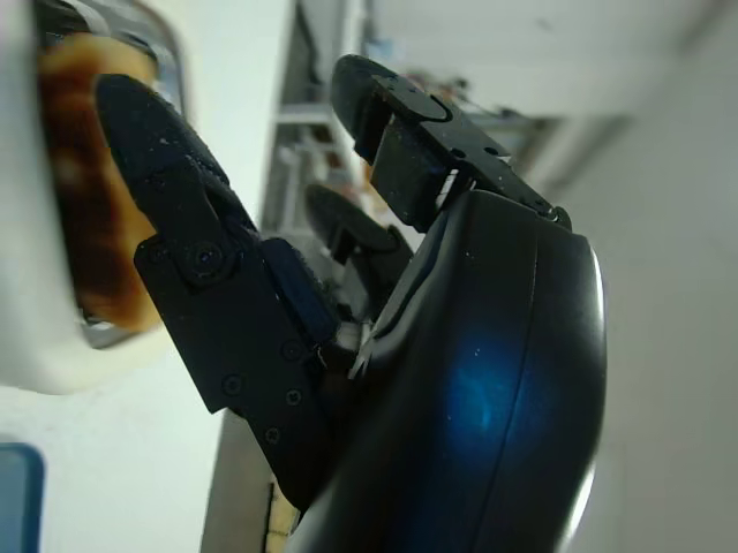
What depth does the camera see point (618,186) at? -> Around 294.2 centimeters.
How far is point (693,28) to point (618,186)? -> Just about 119.7 centimeters.
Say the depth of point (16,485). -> About 25.1 centimeters from the camera.
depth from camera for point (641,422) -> About 248.3 centimeters from the camera.
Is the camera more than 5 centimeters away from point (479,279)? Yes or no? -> Yes
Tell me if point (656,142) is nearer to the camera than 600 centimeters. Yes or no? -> Yes
